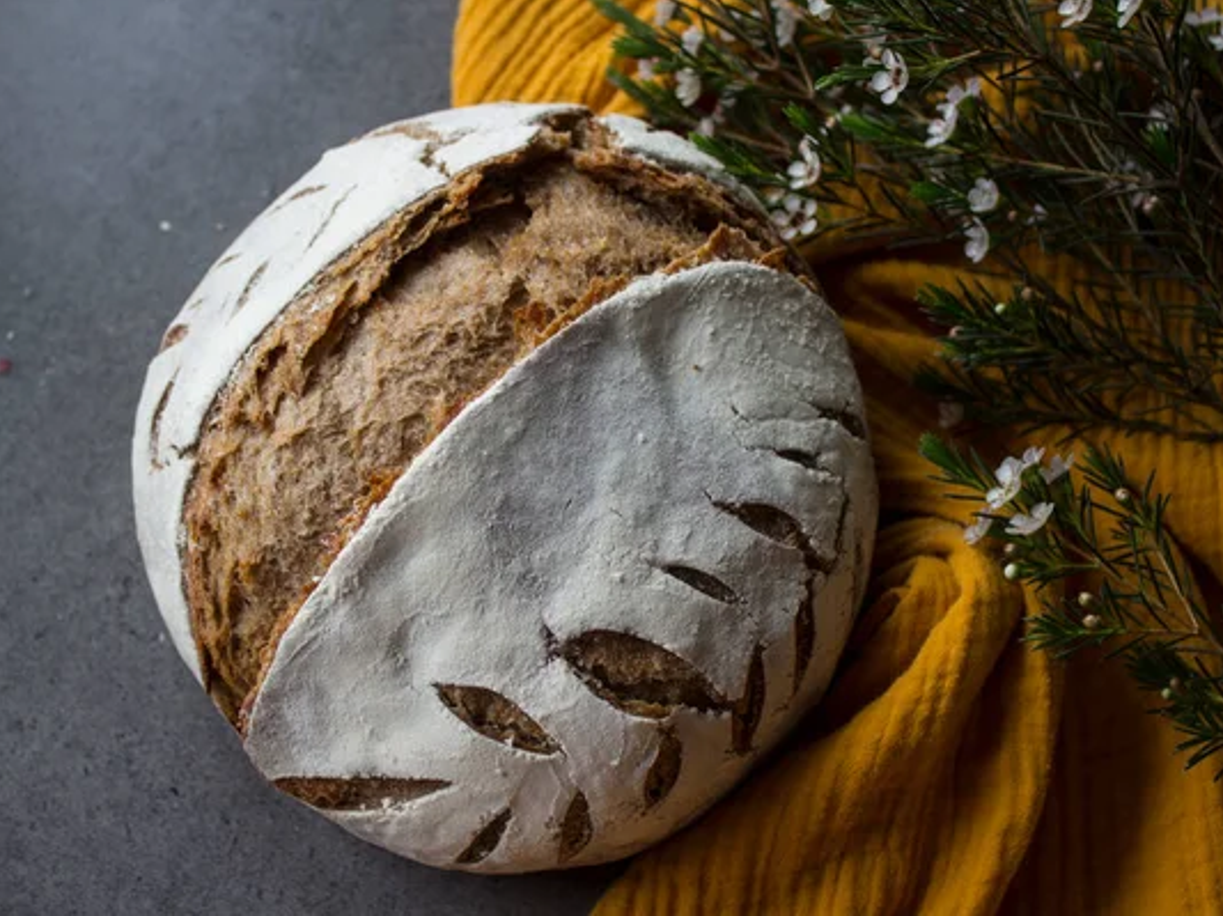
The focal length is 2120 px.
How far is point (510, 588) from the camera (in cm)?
58.3
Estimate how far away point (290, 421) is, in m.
0.60
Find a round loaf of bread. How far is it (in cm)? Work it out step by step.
Location: (505, 490)
Edges: (505, 104), (512, 868)
Apparent span = √((512 - 505)² + (868 - 104)²) = 764 px
Actual span ≈ 21.5 cm
Depth = focal length × actual span / apparent span = 2120 × 21.5 / 764 = 59.7 cm
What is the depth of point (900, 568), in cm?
66.7
